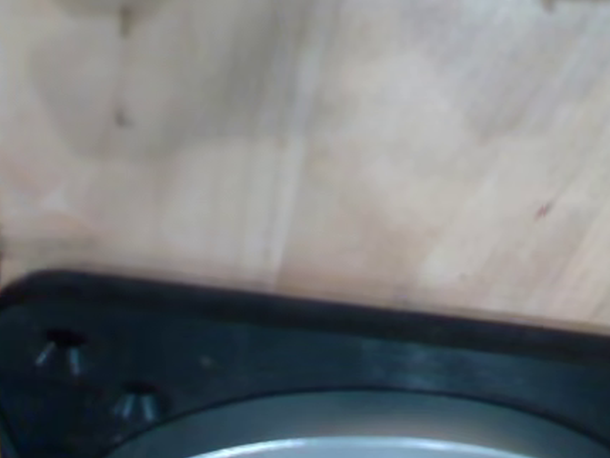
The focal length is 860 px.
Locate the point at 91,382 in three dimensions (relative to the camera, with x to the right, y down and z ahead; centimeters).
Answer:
(-3.4, 2.4, 13.6)

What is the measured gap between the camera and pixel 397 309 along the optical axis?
0.131m

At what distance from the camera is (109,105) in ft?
0.341

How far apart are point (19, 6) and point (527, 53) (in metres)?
0.057

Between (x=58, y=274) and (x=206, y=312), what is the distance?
0.022m

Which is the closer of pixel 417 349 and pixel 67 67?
pixel 67 67

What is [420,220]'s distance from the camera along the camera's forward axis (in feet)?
0.386

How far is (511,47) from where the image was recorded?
0.098m

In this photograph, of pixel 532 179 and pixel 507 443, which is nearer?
pixel 532 179

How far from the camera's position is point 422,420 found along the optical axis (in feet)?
0.449

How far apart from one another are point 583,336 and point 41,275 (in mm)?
82

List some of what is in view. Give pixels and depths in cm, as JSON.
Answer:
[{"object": "pale wooden board", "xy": [314, 75], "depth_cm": 10.1}]

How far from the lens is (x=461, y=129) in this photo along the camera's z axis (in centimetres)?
10.7

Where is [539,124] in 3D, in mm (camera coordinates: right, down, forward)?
(28, -13, 106)

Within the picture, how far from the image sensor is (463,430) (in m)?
0.138

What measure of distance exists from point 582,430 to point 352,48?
83 mm

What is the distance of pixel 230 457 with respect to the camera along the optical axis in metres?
0.140
